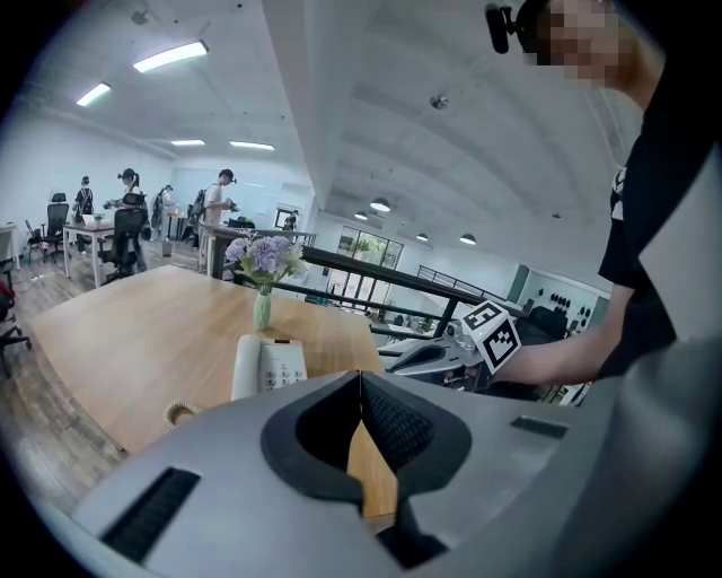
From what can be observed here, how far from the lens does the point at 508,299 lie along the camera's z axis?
4450 millimetres

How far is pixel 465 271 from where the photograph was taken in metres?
5.645

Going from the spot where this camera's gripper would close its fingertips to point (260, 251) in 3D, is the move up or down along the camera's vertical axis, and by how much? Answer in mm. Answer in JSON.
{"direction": "up", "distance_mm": 150}

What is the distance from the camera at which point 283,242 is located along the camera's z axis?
0.426 m

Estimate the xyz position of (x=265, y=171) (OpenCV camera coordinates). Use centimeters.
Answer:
(-269.8, -336.2, 391.6)

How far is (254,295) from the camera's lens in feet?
2.420

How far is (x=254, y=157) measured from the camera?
3532 mm

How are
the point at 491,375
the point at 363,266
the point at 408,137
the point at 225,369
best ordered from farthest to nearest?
the point at 408,137 > the point at 363,266 > the point at 225,369 > the point at 491,375

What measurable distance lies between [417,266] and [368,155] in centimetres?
431.1

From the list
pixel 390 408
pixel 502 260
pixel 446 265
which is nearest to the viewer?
pixel 390 408

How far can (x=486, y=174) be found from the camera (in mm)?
2867

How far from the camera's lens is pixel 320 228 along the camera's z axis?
18.910 ft

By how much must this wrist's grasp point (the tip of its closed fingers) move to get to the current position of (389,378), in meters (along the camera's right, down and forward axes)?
(0.010, 0.001, -0.014)

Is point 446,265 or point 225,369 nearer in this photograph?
point 225,369

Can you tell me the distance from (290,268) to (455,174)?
455.2 cm

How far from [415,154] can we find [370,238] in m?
3.293

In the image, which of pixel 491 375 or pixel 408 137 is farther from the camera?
pixel 408 137

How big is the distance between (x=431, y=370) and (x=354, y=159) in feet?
15.849

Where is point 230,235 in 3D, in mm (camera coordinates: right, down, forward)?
(-682, -282, 749)

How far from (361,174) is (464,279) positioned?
4902 millimetres

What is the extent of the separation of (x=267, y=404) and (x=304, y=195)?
18.548ft

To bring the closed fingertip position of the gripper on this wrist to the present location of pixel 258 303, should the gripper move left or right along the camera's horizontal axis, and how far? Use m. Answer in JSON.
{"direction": "left", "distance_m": 0.329}

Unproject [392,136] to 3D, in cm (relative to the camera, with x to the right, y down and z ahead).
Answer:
(63.6, -310.6, 274.4)

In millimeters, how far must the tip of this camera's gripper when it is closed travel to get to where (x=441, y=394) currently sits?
51

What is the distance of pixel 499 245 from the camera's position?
4.587m

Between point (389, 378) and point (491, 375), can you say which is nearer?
point (389, 378)

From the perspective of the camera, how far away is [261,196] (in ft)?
13.753
